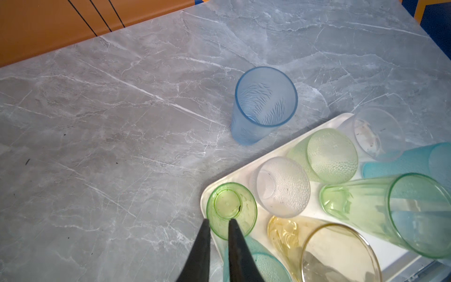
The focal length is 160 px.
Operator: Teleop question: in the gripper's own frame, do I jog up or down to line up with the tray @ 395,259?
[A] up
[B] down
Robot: B
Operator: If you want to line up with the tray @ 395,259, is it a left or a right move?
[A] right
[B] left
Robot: A
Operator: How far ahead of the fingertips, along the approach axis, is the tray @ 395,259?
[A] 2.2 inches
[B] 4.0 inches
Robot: B
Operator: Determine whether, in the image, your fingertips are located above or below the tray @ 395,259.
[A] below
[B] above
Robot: B
